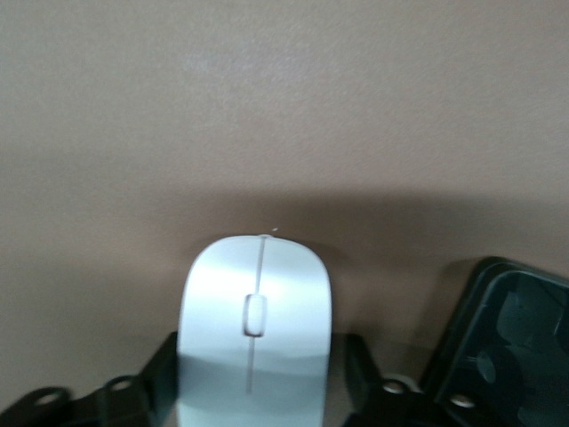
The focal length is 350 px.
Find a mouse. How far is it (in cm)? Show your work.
Position in the image: (255, 328)
Edge pixels: (179, 330), (331, 330)
Size in the image = 331 - 179 = 152 px
Actual size: about 6.0 cm
Distance from the camera = focal length * actual size / size in the image = 350 * 6.0 / 152 = 13.8 cm
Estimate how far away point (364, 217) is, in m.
0.140
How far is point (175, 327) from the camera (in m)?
0.158
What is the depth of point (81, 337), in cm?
16.2
